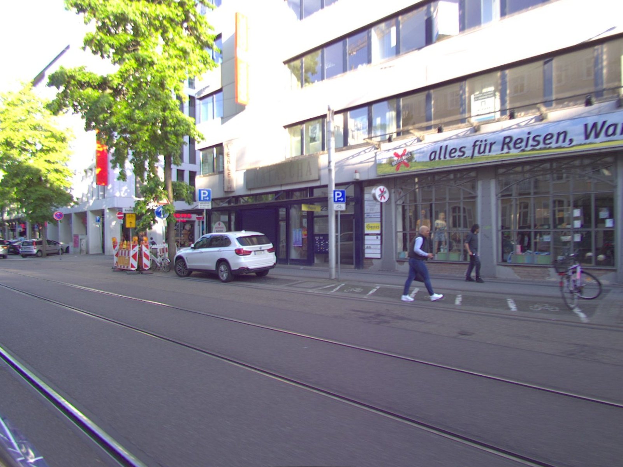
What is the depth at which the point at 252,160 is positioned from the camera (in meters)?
20.2

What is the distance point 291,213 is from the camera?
19.2 metres

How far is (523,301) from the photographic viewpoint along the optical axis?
863 centimetres

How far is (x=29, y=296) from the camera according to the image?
10.2 m

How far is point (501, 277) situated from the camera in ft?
41.5

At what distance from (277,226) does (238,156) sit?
4533 millimetres

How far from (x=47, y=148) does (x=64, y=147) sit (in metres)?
1.88

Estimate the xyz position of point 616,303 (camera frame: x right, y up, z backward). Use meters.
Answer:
(6.18, -1.38, -7.85)

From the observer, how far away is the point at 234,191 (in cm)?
2114

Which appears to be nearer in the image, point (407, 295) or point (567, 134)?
point (407, 295)

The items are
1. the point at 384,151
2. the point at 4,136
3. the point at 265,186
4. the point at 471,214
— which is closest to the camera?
the point at 384,151

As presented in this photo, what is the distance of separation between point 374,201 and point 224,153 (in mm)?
9506

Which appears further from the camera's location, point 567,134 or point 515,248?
point 515,248

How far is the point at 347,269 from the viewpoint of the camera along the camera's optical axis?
1651 cm

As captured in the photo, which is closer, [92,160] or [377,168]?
[377,168]

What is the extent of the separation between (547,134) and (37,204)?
35.0m

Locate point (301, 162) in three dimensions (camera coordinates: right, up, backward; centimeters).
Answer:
(-43, 313, -1771)

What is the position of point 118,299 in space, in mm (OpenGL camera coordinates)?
(-4745, -1570, -9574)

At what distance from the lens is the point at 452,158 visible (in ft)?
43.3

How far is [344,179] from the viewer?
16275 mm

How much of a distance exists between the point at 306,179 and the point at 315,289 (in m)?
7.29

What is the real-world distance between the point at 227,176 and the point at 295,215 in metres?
4.82

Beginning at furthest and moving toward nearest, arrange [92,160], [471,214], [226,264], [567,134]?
[92,160]
[471,214]
[226,264]
[567,134]
